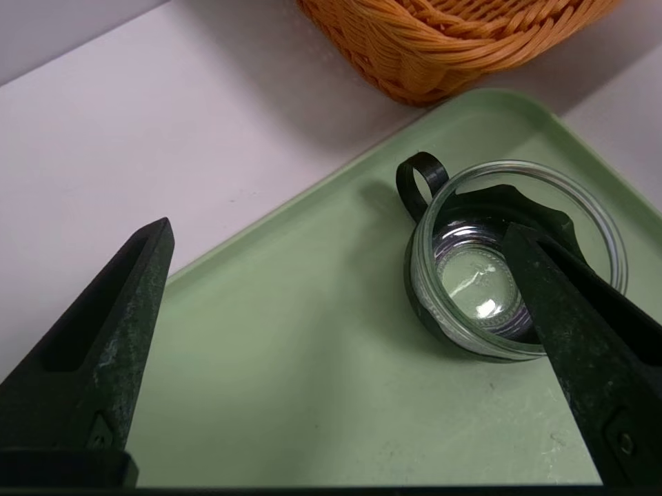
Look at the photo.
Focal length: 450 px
From the lens, point (563, 286) is about 0.097 meters away.
From the lens, point (276, 445) is about 0.185 meters away.
The camera is separated from point (79, 49) by 0.259 meters.
The image puts point (118, 314) at a depth of 0.083 meters.
In camera coordinates, point (647, 376) has a depth of 0.075 meters.
